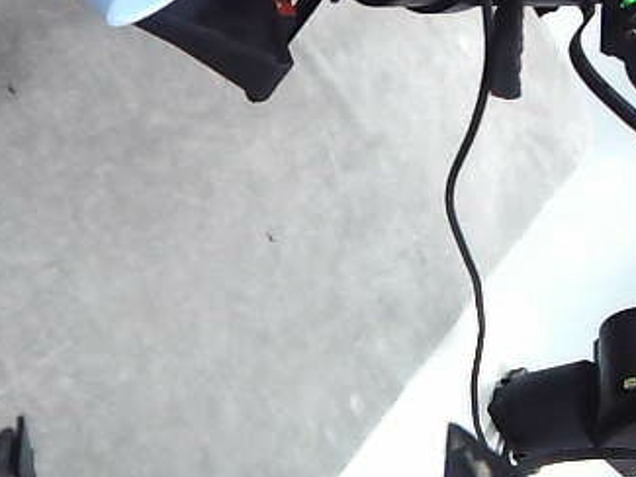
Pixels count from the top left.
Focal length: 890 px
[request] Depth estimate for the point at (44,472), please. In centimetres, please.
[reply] 34.9
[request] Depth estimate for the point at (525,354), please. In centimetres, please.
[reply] 67.1
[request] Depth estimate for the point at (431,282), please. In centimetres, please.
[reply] 60.4
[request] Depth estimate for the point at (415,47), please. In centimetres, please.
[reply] 68.7
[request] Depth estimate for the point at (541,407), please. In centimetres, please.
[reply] 58.1
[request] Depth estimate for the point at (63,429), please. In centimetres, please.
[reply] 36.2
